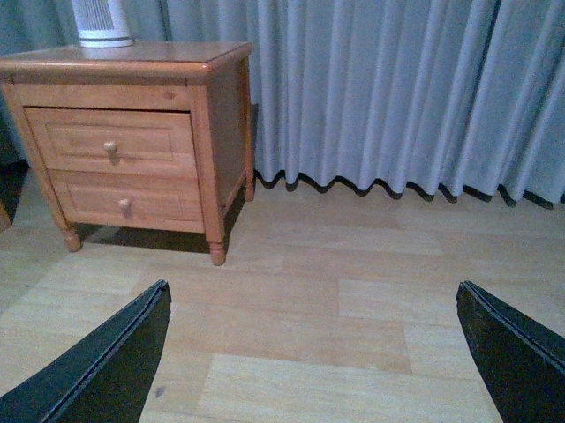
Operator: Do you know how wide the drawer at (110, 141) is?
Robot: 140 mm.
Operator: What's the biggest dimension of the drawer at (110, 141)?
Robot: 360 mm.
